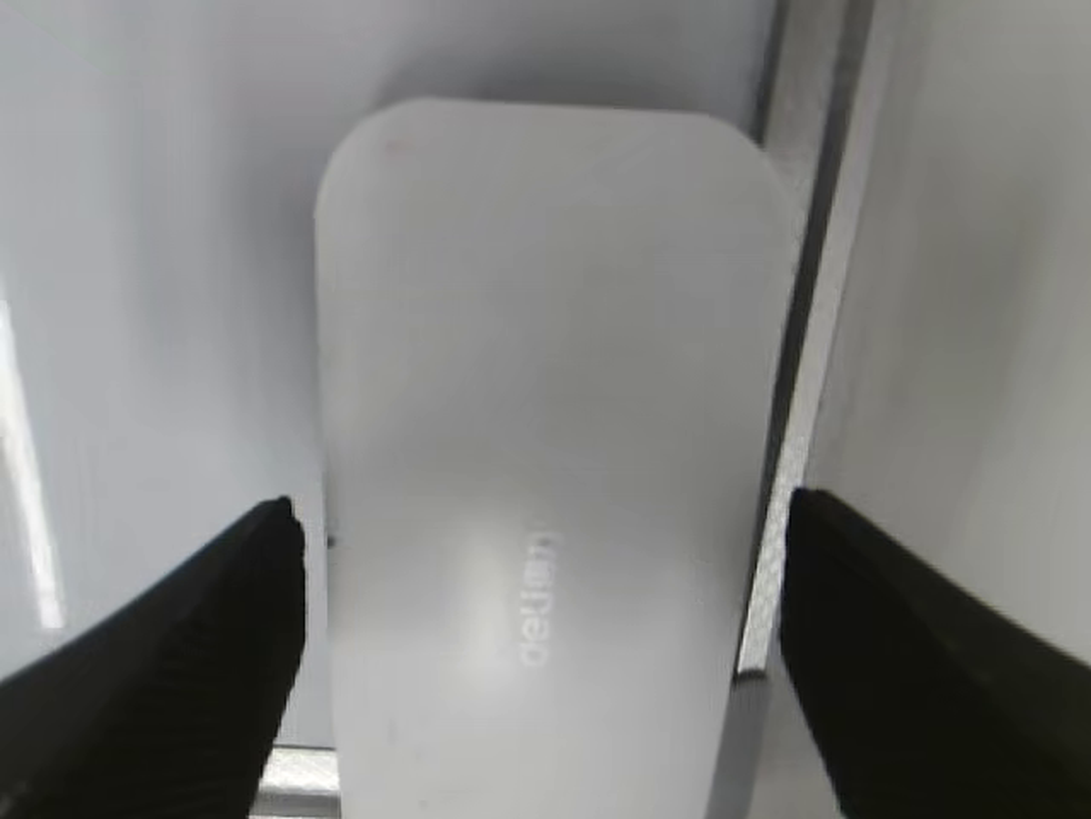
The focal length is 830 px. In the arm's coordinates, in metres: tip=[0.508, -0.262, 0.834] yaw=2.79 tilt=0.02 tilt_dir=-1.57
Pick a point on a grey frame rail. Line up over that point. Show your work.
Grey frame rail: pixel (815, 348)
Going straight down, the gripper lands at: (541, 541)
Gap right in the image ≈ 0.052 m
Gap up in the image ≈ 0.015 m
Image right, in the arm's axes = (cos(yaw), sin(yaw)) = (cos(2.79), sin(2.79)) = (-0.939, 0.344)
Image up, in the arm's axes = (-sin(yaw), cos(yaw)) = (-0.344, -0.939)
Move = gap right × image right + gap up × image up = 0.052 × (-0.939, 0.344) + 0.015 × (-0.344, -0.939) = (-0.054, 0.004) m
Target = tip + move = (0.508, -0.262) + (-0.054, 0.004) = (0.454, -0.258) m
Length of the move = √((-0.054)² + 0.004²) = 0.054 m
Lined up to begin with (within 0.02 m)? 0.054 ≥ 0.02, so no
